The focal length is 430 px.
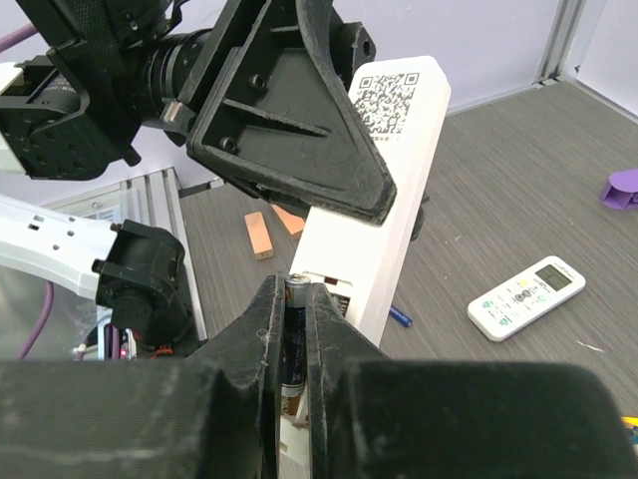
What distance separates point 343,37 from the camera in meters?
0.216

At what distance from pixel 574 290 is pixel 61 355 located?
58.6 centimetres

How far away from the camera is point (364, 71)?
0.171 metres

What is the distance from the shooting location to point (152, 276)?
0.392 m

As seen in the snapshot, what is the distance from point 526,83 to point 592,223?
0.403 m

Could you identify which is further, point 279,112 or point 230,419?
point 279,112

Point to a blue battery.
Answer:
(398, 318)

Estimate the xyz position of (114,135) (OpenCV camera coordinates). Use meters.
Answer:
(-0.126, -0.064, 0.259)

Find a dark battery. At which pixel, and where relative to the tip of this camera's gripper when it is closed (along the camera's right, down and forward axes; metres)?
[295,319], offset (0.001, 0.007, -0.020)

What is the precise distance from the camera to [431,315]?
1.601 feet

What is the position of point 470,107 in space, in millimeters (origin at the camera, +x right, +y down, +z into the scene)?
(262, -230, 759)

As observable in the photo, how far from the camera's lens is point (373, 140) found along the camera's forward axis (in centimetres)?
15.4

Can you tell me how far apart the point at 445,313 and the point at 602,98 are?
1.761ft

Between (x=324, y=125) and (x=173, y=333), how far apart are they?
37.6 cm

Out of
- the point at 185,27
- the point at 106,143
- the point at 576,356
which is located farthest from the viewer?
the point at 185,27

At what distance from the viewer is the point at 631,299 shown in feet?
1.573

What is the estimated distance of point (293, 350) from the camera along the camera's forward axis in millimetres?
129

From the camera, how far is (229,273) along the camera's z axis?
1.819ft

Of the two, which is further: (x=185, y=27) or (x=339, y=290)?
(x=185, y=27)
